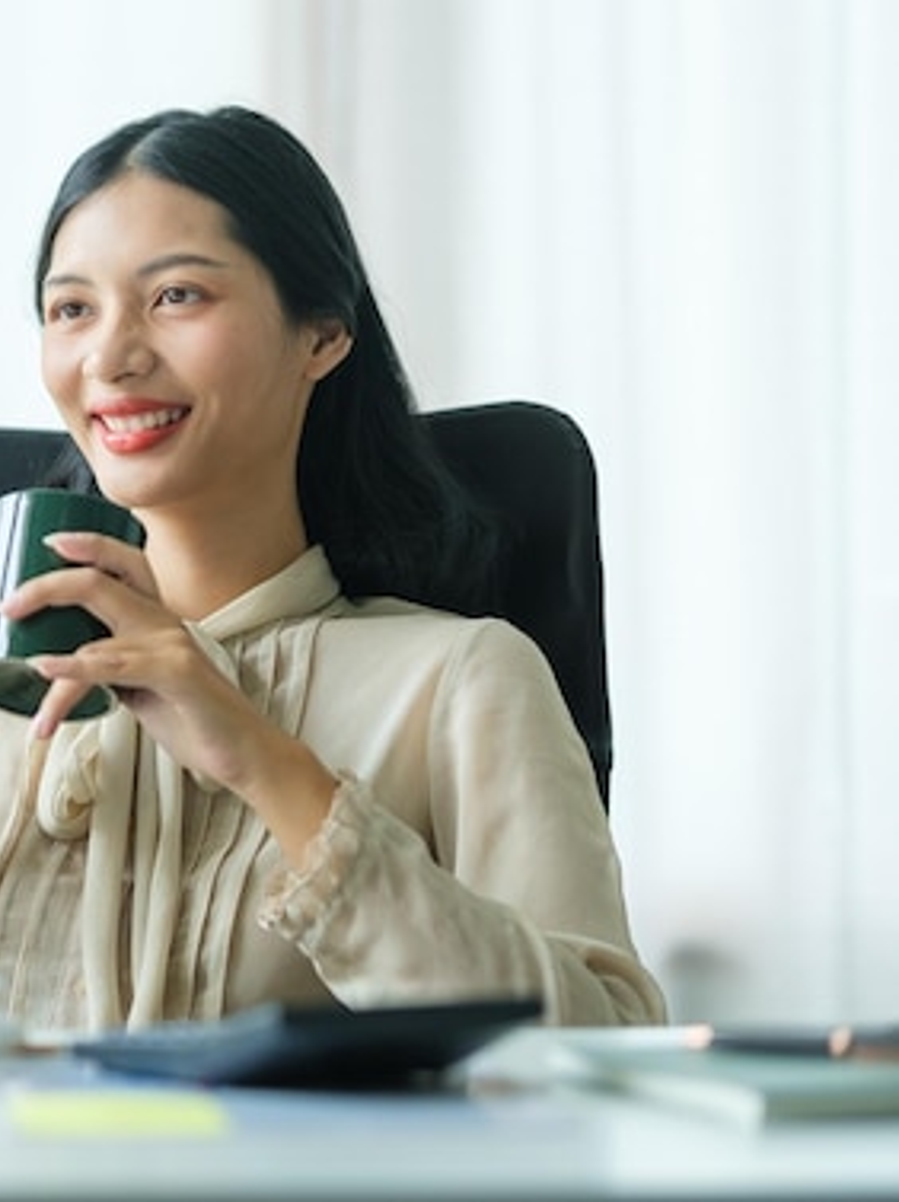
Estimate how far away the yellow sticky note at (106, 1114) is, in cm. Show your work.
Opposite edges: (9, 1114), (227, 1115)
Real size ≈ 7.3 cm
Size in the image = √((227 − 9)² + (1115 − 1114)²) = 218 px
Focal length ≈ 4430 px
Distance = focal length × real size / size in the image = 4430 × 7.3 / 218 = 148.3 cm
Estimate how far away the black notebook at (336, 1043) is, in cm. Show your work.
Opposite edges: (75, 1043), (511, 1031)
Real size ≈ 15.1 cm
Size in the image = √((511 − 75)² + (1043 − 1031)²) = 436 px
Distance = focal length × real size / size in the image = 4430 × 15.1 / 436 = 153.4 cm
